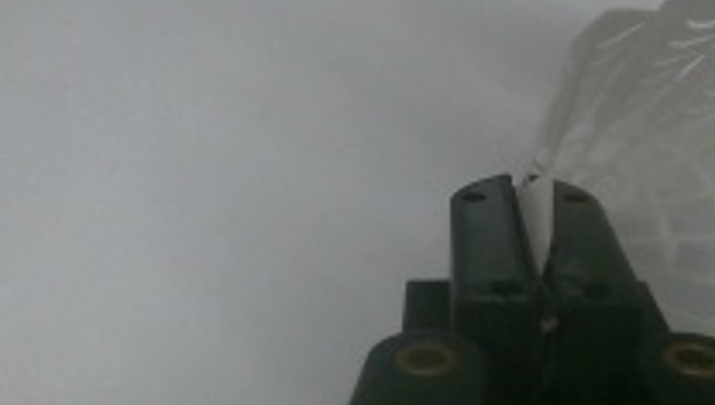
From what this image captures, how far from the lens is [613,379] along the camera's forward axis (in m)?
0.075

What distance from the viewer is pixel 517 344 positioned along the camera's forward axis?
0.079m

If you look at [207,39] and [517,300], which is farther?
[207,39]

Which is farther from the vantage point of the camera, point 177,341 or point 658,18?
point 177,341

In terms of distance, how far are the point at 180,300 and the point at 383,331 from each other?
42mm

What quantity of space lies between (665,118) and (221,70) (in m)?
0.098

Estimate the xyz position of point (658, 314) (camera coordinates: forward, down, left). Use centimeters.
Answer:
(8.3, 1.3, -3.5)

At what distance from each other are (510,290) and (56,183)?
0.121m

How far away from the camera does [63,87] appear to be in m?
0.177

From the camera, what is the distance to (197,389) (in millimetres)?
152

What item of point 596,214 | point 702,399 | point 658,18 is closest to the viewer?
point 702,399

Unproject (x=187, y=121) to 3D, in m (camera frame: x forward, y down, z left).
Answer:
(0.171, -0.018, 0.037)

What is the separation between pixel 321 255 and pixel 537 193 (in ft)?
0.196

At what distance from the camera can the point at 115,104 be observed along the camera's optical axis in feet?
0.573

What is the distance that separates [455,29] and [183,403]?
10.0 centimetres

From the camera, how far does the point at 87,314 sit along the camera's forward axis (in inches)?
6.27

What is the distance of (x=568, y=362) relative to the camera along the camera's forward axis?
7.6cm

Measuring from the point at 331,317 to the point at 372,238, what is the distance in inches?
0.73

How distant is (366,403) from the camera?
2.67 inches

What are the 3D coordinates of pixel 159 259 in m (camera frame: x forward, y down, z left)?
(0.161, 0.012, 0.040)

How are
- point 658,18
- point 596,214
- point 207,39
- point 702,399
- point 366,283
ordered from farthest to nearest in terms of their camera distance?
point 207,39 → point 366,283 → point 658,18 → point 596,214 → point 702,399

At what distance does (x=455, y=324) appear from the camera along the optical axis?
0.080 meters
